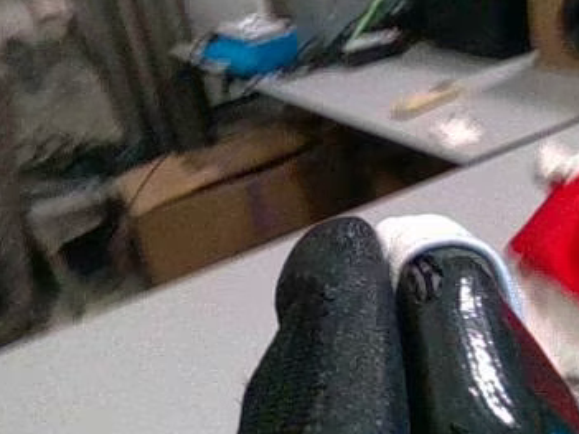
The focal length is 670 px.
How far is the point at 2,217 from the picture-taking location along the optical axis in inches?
46.38

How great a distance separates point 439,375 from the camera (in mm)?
65

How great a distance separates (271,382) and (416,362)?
0.050ft

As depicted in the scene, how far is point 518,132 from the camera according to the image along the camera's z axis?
833 millimetres

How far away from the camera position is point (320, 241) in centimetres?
8.8

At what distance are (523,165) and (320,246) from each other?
27.93 inches

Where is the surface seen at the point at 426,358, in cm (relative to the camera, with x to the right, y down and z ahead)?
(1.4, 1.5, 6.8)

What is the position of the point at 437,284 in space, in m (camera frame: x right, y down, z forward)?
(0.017, 0.008, 0.076)

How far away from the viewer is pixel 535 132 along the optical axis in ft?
2.699

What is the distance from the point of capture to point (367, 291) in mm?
75

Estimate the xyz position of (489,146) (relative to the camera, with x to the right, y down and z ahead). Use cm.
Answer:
(25.0, -8.9, 81.3)

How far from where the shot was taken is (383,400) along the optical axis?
61mm

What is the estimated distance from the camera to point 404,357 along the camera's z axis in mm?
72

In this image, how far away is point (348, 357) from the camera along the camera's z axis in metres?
0.065
